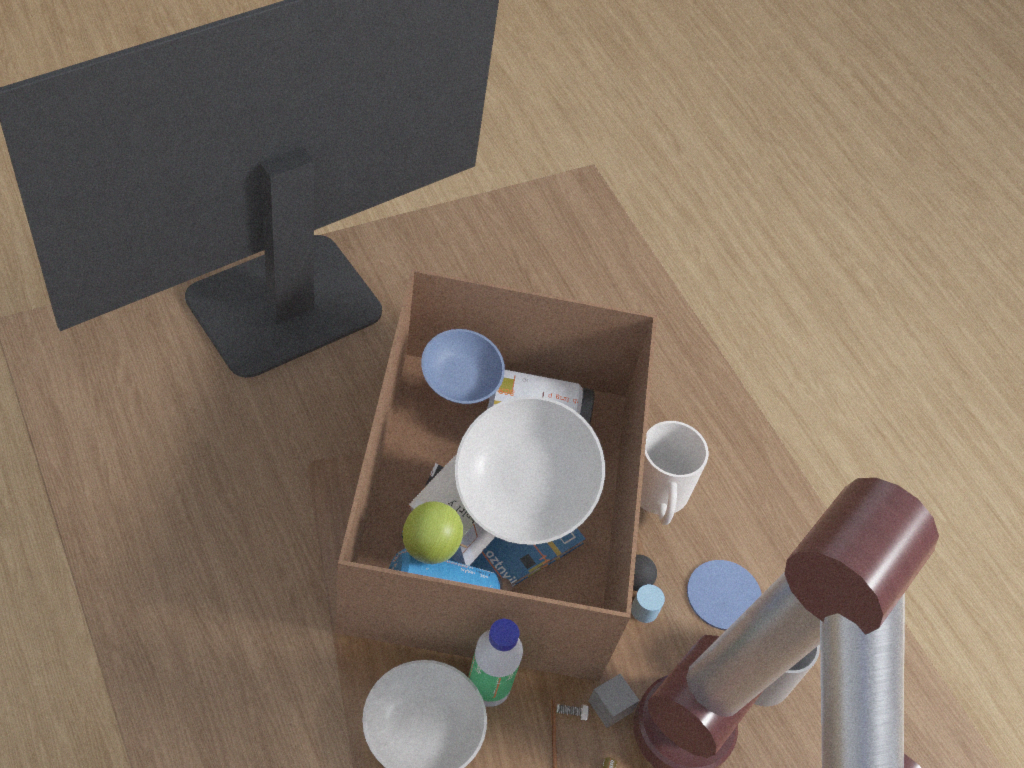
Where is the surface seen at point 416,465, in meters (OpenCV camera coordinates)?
(-0.117, 0.100, 1.510)

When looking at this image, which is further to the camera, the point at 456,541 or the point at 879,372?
the point at 879,372

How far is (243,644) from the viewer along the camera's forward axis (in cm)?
135.3

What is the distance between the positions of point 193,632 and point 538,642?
380 mm

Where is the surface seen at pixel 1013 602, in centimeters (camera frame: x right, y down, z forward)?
(104.4, 45.5, 256.1)

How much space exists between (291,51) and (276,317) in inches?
15.73

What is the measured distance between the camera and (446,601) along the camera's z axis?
1.272m

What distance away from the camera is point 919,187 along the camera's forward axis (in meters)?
3.260

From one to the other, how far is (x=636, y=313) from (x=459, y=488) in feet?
1.053

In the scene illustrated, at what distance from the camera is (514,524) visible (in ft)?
4.416

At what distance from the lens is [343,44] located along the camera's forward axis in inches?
52.40

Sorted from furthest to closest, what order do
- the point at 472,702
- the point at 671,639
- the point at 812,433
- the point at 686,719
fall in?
the point at 812,433
the point at 671,639
the point at 472,702
the point at 686,719

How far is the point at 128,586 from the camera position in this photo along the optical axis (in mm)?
1375

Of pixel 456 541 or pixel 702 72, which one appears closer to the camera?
pixel 456 541

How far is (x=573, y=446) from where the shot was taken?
1.366 m

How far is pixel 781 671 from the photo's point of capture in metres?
1.115

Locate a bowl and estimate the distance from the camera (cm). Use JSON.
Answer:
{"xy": [424, 717], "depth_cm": 132.7}

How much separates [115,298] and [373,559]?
1.389ft
